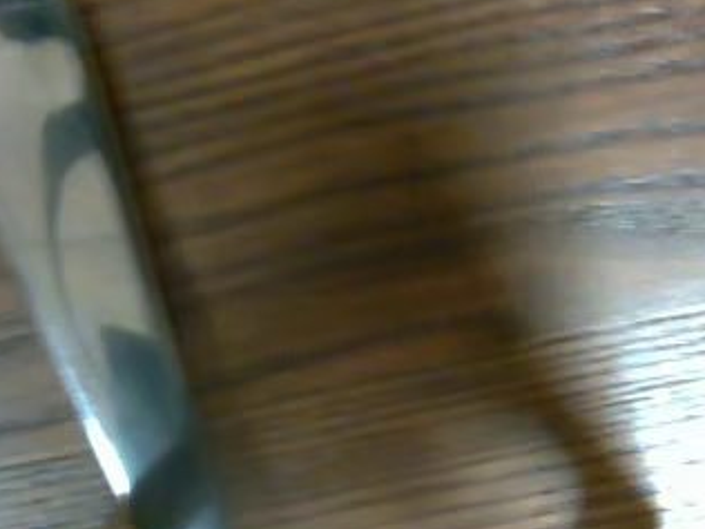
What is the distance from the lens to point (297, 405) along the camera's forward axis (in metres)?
0.09

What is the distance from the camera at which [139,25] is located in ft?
0.26

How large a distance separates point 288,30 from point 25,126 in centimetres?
3.1

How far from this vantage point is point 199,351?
87 millimetres

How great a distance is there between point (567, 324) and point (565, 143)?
2.1 cm

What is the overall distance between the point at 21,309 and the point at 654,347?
0.08m

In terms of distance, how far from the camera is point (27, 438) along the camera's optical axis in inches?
3.56

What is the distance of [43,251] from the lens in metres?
0.09

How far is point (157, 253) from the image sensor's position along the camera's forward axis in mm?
85

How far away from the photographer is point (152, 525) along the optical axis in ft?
0.30

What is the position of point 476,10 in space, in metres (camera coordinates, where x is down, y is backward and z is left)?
(-0.027, -0.078, -0.013)

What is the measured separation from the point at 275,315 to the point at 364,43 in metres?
0.03

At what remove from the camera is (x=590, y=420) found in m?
0.09

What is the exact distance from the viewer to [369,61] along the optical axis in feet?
0.26

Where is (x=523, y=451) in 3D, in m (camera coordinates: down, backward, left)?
(0.024, -0.090, -0.022)

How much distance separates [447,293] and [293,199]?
0.02 metres

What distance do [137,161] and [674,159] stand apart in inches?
2.38

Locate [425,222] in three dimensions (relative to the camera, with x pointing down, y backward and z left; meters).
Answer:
(-0.005, -0.083, -0.008)
